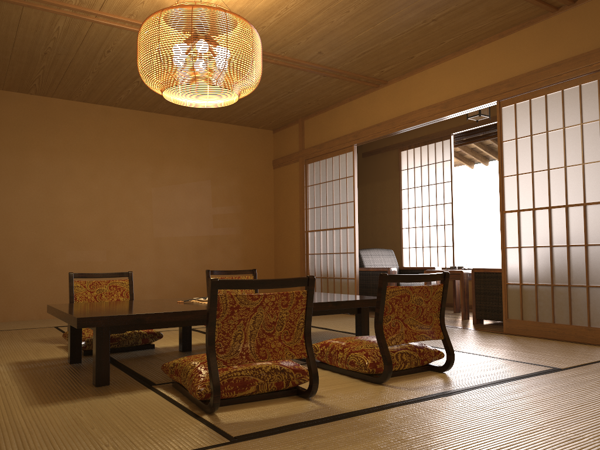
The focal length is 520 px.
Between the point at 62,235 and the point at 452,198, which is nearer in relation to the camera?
the point at 62,235

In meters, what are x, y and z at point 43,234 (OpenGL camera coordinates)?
(-2.86, 0.01, -5.78)

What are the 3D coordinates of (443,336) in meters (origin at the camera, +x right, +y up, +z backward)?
(0.77, -0.54, -2.78)

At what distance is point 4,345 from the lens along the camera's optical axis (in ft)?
12.9

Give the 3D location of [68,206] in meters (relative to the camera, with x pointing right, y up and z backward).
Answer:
(-2.64, 0.33, -5.94)

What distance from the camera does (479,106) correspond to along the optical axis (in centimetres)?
451

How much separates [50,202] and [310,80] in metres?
3.20

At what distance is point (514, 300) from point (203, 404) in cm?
504

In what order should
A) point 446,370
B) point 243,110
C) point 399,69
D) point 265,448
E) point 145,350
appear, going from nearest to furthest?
point 265,448, point 446,370, point 145,350, point 399,69, point 243,110

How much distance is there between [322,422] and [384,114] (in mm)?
4170

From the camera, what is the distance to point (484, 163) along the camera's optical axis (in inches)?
330

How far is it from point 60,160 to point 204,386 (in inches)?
184

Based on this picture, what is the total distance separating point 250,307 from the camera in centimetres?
214

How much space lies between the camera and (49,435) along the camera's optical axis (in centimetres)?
184

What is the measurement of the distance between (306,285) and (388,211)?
5.81 m

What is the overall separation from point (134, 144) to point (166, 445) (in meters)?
5.25

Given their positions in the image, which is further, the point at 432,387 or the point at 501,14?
the point at 501,14

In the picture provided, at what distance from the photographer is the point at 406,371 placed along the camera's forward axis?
2755mm

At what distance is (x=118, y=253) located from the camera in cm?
622

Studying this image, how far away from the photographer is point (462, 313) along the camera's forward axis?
17.4ft

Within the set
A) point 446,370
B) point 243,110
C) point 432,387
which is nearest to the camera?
point 432,387

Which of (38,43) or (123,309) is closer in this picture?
(123,309)

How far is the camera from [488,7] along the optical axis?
12.8ft
